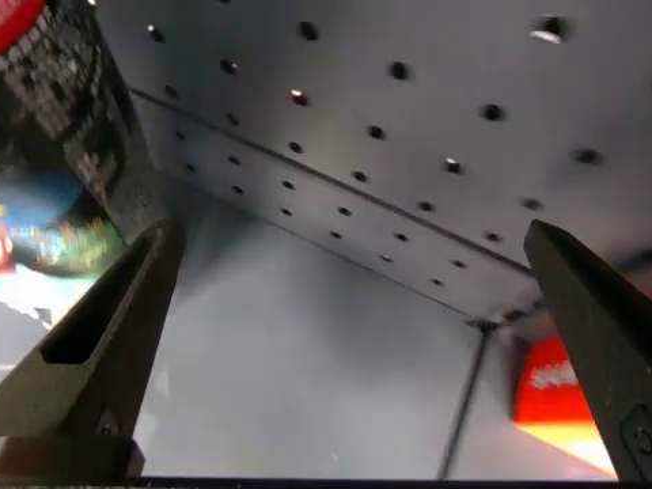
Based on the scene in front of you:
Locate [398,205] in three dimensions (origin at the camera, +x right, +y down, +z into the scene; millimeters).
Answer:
(27, -14, 162)

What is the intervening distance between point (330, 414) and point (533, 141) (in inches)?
5.77

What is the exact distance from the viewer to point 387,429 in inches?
7.91

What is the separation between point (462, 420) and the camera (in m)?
0.20

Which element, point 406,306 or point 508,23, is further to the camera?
point 406,306

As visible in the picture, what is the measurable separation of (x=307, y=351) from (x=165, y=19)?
14.8 cm

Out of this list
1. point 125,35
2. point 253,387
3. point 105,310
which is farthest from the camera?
point 253,387

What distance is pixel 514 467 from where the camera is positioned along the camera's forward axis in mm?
196

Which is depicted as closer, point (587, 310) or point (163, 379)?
point (587, 310)

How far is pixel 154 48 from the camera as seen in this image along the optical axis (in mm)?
145

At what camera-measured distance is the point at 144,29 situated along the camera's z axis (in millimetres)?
139

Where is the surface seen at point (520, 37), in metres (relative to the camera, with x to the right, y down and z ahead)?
(0.039, -0.041, 0.088)

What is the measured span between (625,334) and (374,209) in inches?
4.07

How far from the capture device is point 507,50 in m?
0.09

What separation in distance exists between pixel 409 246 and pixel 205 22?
0.364 feet

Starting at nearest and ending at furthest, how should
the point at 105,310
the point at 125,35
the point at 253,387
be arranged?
the point at 105,310 < the point at 125,35 < the point at 253,387

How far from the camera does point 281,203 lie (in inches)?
8.00

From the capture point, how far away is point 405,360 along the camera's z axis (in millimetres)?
213

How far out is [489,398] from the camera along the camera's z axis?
0.21 m

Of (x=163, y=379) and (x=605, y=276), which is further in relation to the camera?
(x=163, y=379)

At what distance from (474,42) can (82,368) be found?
97mm

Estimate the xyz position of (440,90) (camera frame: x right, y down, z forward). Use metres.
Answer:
(0.028, -0.038, 0.108)

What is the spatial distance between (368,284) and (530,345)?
0.08 meters
